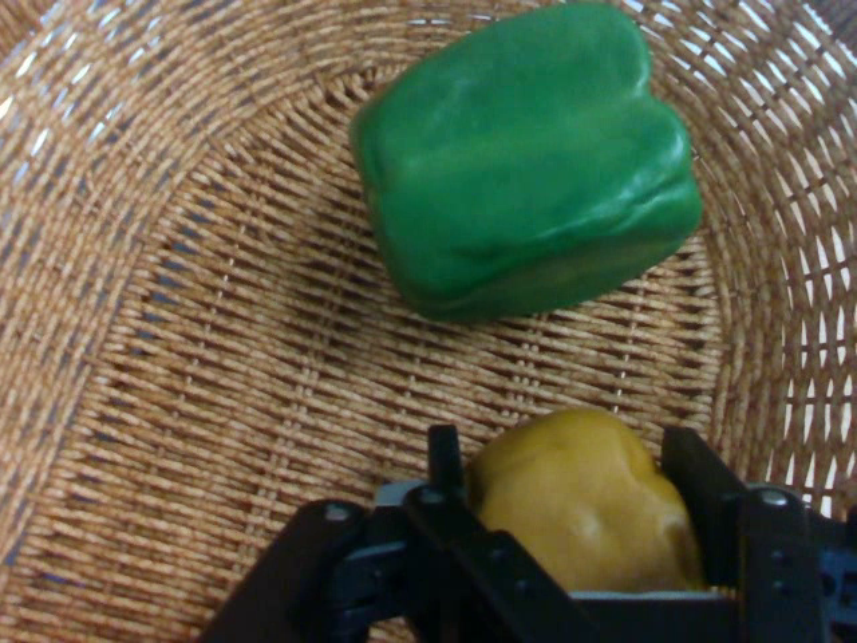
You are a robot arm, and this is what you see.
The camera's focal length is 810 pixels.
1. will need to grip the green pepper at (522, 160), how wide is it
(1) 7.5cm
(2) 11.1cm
1
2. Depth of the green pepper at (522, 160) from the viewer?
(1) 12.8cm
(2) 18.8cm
2
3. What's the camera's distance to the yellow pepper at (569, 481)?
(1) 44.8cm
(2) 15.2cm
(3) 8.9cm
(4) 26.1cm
2
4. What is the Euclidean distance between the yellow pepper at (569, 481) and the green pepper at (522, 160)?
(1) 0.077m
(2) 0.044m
1
